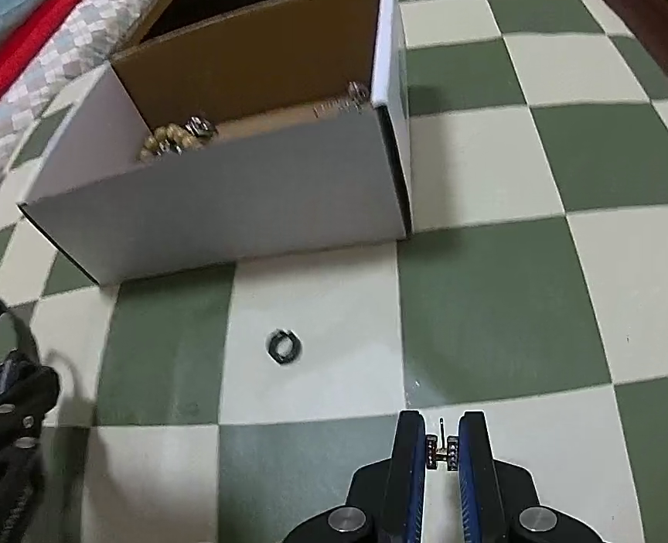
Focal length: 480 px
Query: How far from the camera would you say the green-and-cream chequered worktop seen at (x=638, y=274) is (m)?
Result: 0.161 m
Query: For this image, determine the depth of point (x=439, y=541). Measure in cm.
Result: 13.2 cm
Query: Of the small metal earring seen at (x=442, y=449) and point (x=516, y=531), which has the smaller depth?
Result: Point (x=516, y=531)
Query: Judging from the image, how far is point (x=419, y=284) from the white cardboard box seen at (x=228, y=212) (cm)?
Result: 8.2 cm
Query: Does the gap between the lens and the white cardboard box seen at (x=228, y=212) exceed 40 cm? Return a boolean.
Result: False
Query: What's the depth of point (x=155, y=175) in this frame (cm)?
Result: 17.2 cm
